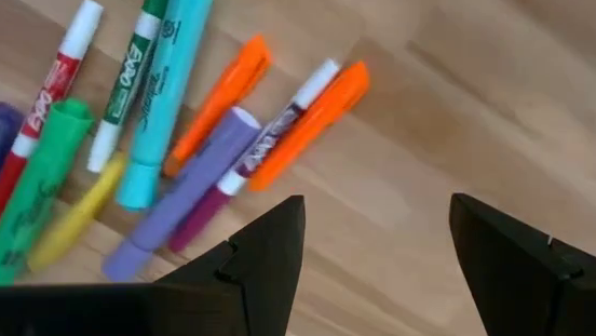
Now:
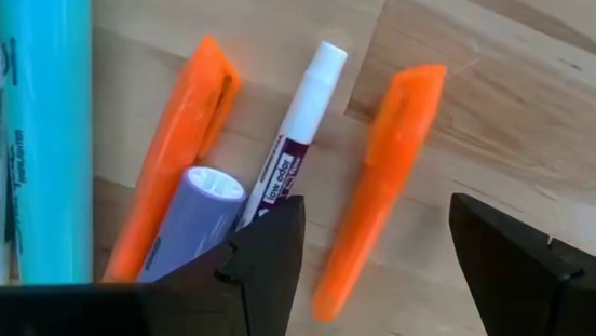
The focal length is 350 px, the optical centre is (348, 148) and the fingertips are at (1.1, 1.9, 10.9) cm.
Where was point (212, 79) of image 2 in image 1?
[255, 58]
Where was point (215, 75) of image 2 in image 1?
[257, 56]
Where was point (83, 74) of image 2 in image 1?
[197, 43]
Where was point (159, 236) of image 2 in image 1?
[208, 139]
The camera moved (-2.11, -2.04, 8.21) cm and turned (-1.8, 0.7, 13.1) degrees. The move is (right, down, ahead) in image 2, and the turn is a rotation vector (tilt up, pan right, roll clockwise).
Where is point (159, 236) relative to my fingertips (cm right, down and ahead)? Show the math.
Match in image 1: (208, 139)
Lens distortion: small
Corrected for the turn = (208, 139) rotated by (1.8, -0.7, -13.1) degrees = (203, 161)
Parallax in y = 161 - 236 = -75 px
Pixels from centre = 161 - 148 = 13 px
Depth = (focal length * move down - pixels from centre * move ahead) / parallax = (350 * (-2.04) - 13 * 8.21) / (-75) = (-714 - 106.73) / (-75) = -820.73 / (-75) = 10.9 cm
Right of the camera = (x - centre x) * depth / focal length = (159 - 348) * 10.9 / 350 = -5.9 cm
Down from the camera = (y - centre y) * depth / focal length = (236 - 148) * 10.9 / 350 = 2.7 cm
From the fingertips = (right, down, depth) - fingertips = (-5.9, 2.7, 10.9) - (1.1, 1.9, 10.9) = (-7.0, 0.8, 0.0) cm
Would closing now pinch that exact spot? no
